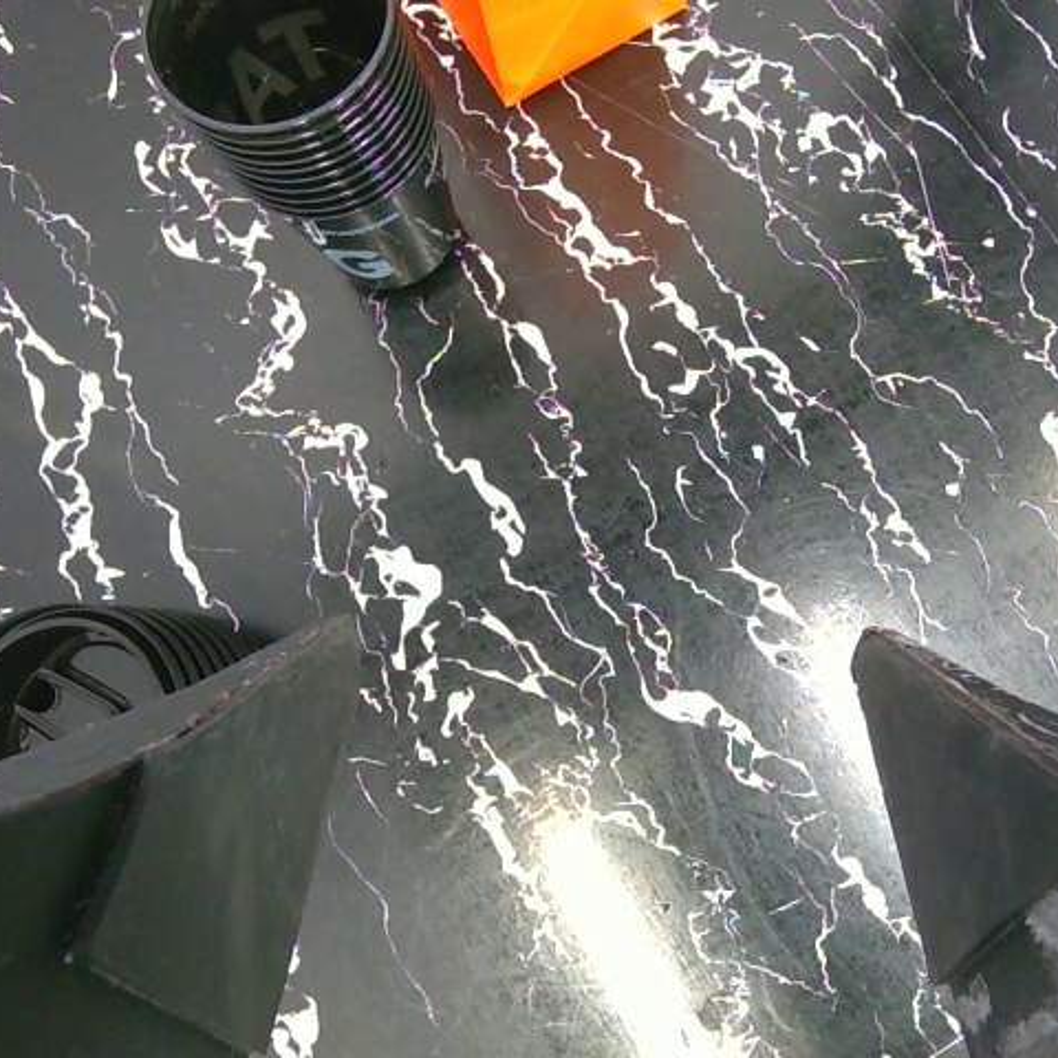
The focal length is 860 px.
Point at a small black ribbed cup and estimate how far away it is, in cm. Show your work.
Pixel: (303, 89)
Opposite edges: (220, 155), (431, 110)
Size in pixels = sqrt((431 - 220)**2 + (155 - 110)**2) = 216 px
True size ~ 8.3 cm
Depth = focal length * true size / size in pixels = 860 * 8.3 / 216 = 33.0 cm
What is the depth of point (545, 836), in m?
0.378
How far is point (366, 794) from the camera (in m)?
0.386
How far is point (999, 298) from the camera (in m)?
0.412
